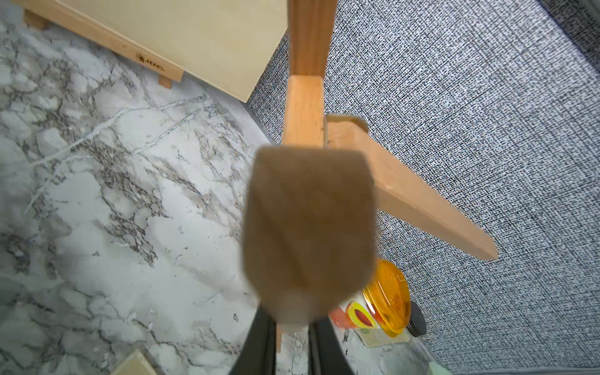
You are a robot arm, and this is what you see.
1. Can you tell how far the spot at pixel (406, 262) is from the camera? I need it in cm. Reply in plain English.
I'd estimate 45.4 cm.
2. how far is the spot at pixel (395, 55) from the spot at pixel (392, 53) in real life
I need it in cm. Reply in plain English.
About 0.6 cm, straight-line.
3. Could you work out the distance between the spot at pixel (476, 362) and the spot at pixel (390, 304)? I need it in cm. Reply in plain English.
Just about 32.9 cm.
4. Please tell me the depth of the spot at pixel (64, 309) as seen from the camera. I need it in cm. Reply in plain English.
It's about 17.8 cm away.
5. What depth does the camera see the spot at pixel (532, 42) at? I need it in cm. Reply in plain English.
That's 28.5 cm.
